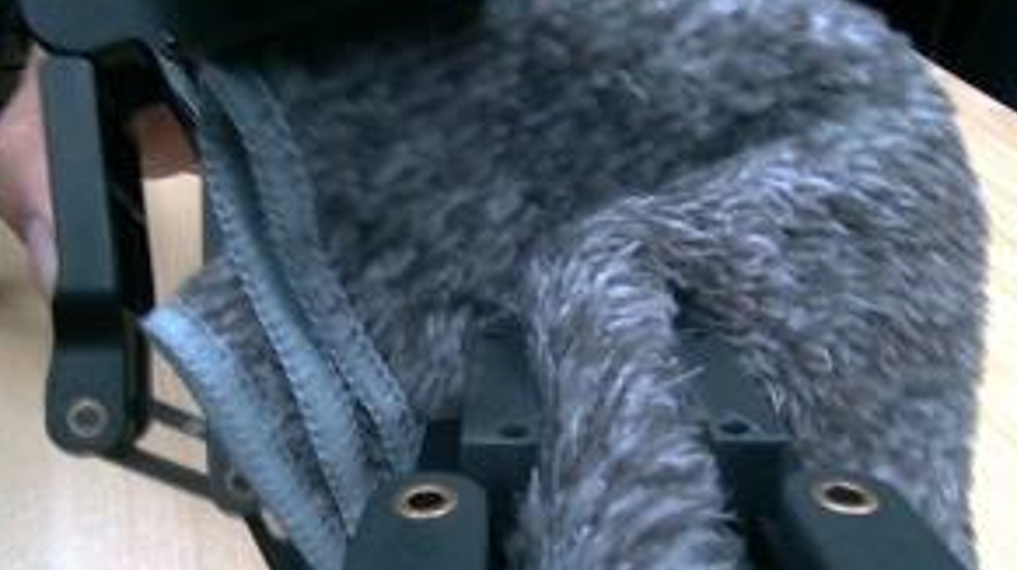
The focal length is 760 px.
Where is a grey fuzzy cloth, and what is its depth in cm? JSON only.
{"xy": [627, 155], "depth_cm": 9.3}
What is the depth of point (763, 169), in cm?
9.4
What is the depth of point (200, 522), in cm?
21.2
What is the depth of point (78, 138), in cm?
9.9
